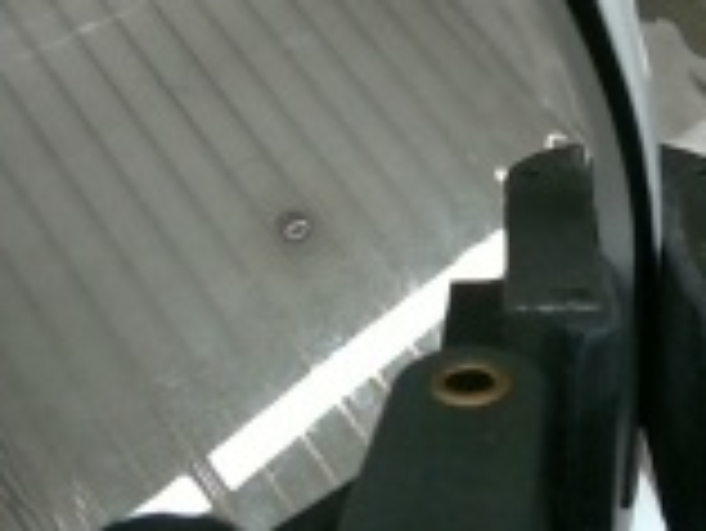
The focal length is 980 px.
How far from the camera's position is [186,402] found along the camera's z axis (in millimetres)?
223

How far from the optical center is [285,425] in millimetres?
221

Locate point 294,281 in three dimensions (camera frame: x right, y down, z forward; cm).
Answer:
(-1.2, 0.3, 23.4)

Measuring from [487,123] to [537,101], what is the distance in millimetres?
15

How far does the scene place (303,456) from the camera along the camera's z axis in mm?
219

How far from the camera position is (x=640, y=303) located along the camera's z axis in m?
0.08

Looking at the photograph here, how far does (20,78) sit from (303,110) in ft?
0.22

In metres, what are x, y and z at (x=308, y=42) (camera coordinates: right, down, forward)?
(-0.011, -0.059, 0.258)

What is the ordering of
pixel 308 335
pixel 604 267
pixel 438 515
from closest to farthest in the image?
pixel 438 515 < pixel 604 267 < pixel 308 335

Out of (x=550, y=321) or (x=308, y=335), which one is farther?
(x=308, y=335)

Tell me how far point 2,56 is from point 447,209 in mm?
116

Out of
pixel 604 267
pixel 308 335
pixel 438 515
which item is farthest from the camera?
pixel 308 335

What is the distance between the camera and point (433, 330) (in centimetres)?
22.9

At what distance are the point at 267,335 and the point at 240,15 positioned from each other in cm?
8.8

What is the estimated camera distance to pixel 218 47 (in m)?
0.26

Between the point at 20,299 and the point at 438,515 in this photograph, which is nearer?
the point at 438,515

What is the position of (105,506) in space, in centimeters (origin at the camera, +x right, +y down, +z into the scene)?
(-4.8, 4.8, 21.5)

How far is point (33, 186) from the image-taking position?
241 millimetres

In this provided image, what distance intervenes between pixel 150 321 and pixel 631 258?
162 millimetres

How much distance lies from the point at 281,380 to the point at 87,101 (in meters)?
0.09

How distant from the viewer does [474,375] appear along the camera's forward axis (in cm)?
7.3

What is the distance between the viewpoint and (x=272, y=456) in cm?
21.9
